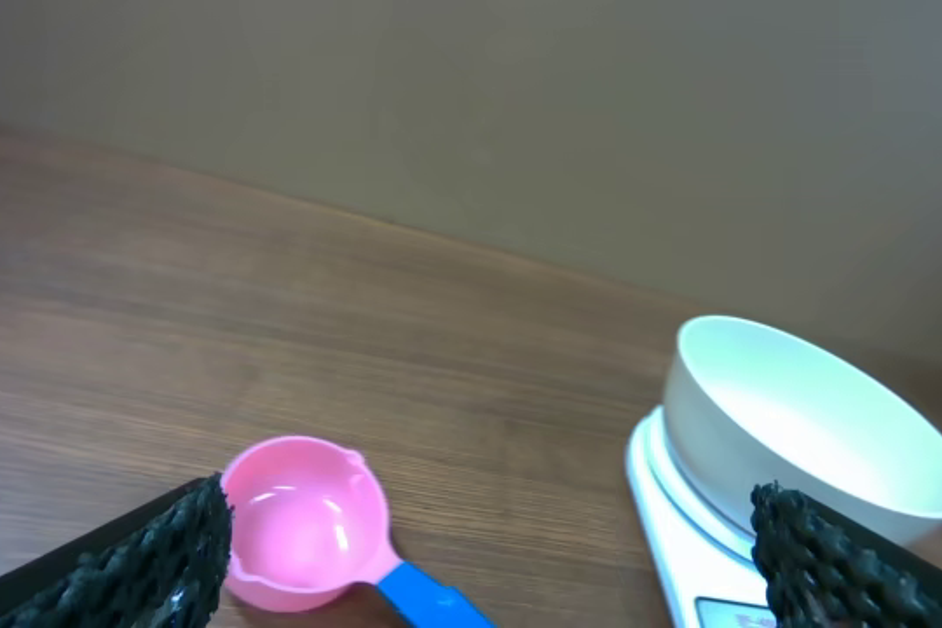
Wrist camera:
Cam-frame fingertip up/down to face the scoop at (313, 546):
down
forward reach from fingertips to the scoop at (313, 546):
11.6 centimetres
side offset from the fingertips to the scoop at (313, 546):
left 8.8 centimetres
